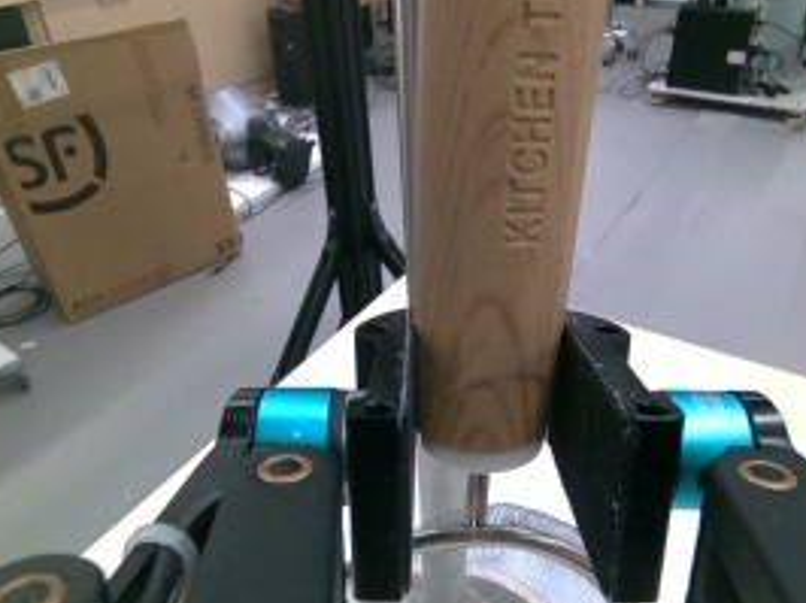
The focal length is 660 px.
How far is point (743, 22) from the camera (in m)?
2.797
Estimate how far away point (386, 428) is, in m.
0.076
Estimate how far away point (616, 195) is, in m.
2.351
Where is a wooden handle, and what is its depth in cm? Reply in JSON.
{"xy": [507, 28], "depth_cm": 7.8}
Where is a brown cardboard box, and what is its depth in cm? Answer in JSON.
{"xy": [83, 110], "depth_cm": 152.2}
